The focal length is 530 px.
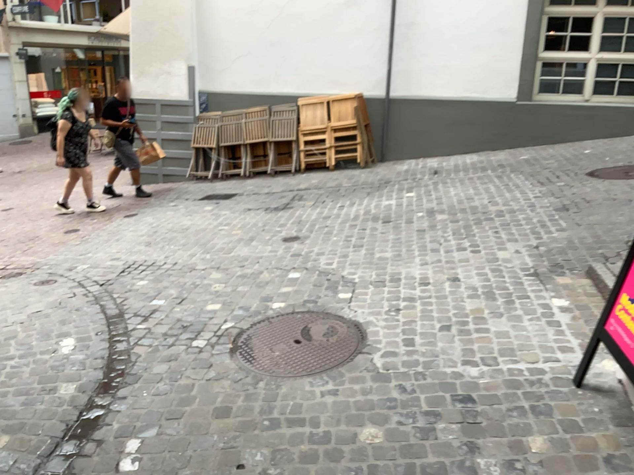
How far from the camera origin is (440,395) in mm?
2328

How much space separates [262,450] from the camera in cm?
209

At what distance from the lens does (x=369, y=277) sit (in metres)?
3.66

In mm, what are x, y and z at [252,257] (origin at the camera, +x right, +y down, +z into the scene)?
(-480, 159, 4324)

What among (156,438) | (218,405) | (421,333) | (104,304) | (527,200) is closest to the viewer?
(156,438)

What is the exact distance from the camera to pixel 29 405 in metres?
2.40

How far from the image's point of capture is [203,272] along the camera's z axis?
410cm

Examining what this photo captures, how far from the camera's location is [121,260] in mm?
4559

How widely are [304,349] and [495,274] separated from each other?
1.46 metres

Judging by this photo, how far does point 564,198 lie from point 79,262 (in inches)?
169

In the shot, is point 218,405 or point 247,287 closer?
point 218,405

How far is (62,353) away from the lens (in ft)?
9.39

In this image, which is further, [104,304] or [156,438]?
[104,304]

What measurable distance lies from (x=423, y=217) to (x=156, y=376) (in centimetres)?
286

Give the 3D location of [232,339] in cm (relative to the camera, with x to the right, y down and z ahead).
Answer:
(-44, 57, 299)

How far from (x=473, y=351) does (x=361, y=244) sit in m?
1.78

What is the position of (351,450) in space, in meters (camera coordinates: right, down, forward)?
(0.15, 0.82, 2.05)

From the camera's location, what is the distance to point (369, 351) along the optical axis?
8.98 feet

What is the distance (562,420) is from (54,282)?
357cm

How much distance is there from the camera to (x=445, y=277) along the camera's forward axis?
139 inches

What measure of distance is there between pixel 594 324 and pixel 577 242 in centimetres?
119

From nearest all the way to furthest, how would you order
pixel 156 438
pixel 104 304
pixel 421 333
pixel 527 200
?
pixel 156 438 < pixel 421 333 < pixel 104 304 < pixel 527 200
